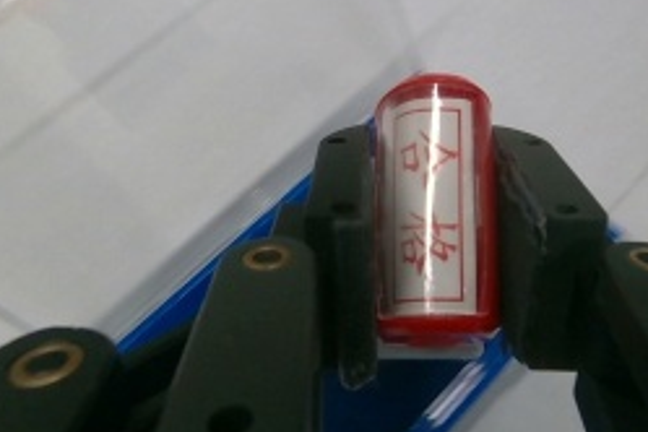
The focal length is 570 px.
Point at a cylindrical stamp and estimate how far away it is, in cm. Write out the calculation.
Position in the image: (433, 147)
Edge pixels: (432, 74), (438, 344)
Size in the image = sqrt((438 - 432)^2 + (344 - 74)^2) = 270 px
True size: about 5.0 cm
Depth = focal length * true size / size in the image = 570 * 5.0 / 270 = 10.6 cm
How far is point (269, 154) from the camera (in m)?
0.20
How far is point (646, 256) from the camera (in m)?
0.08
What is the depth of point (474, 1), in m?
0.22
